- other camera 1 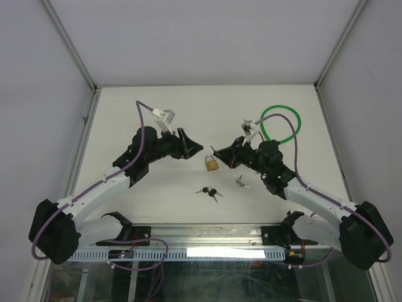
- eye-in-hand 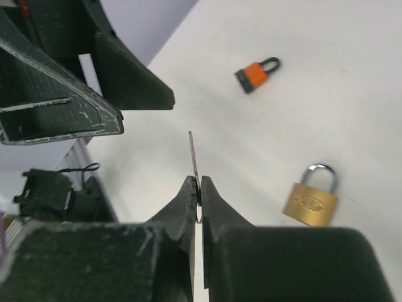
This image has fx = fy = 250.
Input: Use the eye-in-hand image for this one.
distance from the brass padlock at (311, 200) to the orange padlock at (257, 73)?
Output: The distance is about 8.5 in.
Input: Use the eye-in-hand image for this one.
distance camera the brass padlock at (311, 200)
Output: Maybe 10.4 in.
